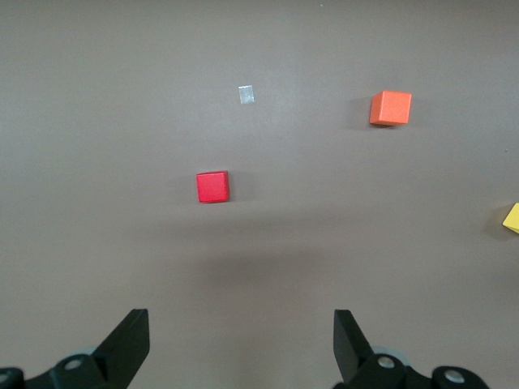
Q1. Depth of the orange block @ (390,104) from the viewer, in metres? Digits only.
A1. 0.511

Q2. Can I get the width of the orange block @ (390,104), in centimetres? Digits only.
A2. 6.1

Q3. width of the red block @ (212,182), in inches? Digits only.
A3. 2.0

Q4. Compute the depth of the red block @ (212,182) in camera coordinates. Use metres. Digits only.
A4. 0.527

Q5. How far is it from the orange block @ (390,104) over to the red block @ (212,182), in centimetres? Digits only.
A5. 32.0

